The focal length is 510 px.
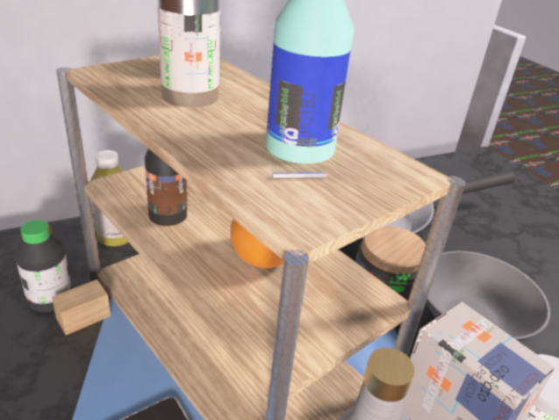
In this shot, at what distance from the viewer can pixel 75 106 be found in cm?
56.3

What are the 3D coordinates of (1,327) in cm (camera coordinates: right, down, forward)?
(-33.8, 14.2, 62.1)

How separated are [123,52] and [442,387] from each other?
2.172 ft

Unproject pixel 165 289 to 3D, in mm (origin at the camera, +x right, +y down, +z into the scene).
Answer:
(-153, 106, 683)

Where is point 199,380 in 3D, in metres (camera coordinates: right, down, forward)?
(-0.089, 0.189, 0.570)

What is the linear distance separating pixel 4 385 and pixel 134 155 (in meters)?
0.455

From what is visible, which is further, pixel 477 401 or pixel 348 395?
pixel 348 395

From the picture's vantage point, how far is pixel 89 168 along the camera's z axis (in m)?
0.882

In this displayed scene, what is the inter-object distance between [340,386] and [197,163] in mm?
324

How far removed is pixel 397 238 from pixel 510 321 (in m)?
0.201

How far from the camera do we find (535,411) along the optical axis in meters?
0.491

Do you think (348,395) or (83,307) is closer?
(348,395)

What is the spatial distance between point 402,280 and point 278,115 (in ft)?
1.010

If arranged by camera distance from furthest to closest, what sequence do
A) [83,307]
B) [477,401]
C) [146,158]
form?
[83,307], [146,158], [477,401]

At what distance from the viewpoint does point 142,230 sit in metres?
0.555

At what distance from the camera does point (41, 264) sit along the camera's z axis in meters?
0.606

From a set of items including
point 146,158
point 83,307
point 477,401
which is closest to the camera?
point 477,401

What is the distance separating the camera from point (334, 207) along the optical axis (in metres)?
0.366

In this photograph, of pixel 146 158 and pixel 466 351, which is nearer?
pixel 466 351

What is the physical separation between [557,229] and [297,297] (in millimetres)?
755

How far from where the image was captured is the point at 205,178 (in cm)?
38.4

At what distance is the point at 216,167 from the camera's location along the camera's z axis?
399mm

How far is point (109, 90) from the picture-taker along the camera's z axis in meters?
0.506
